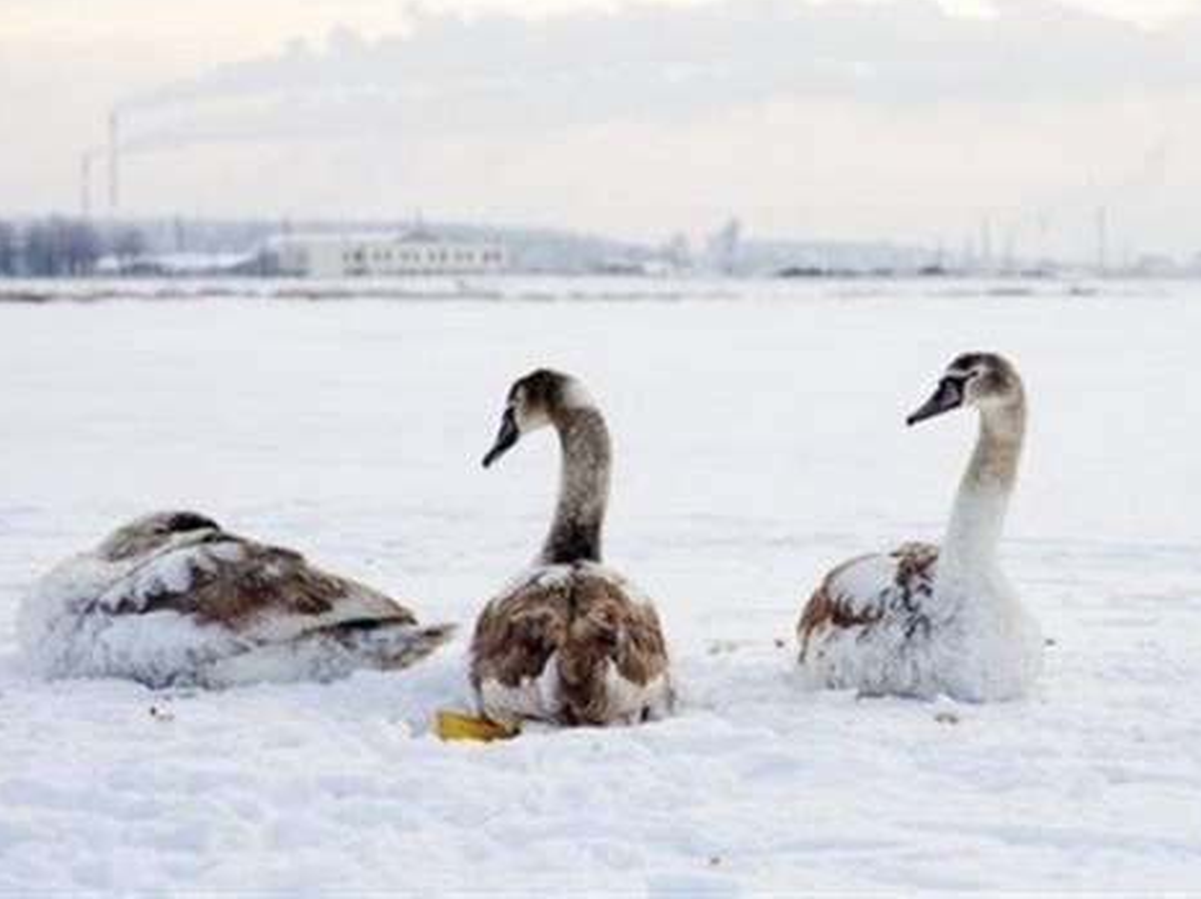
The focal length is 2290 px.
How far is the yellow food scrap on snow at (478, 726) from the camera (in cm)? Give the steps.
Endpoints: (431, 727), (515, 730)
Physical span ≈ 27.7 cm
Span in the image = sqrt((515 - 431)^2 + (730 - 727)^2) = 84 px
Distance from the camera = focal length * physical span / span in the image = 2290 * 27.7 / 84 = 755.2 cm
